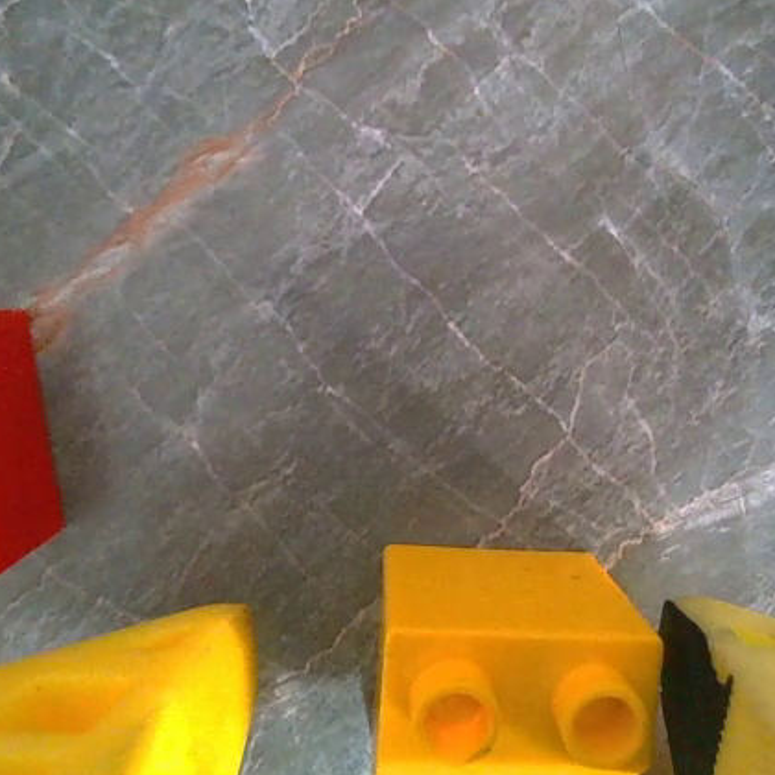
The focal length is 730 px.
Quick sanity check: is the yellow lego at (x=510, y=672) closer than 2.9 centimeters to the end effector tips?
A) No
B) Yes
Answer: B
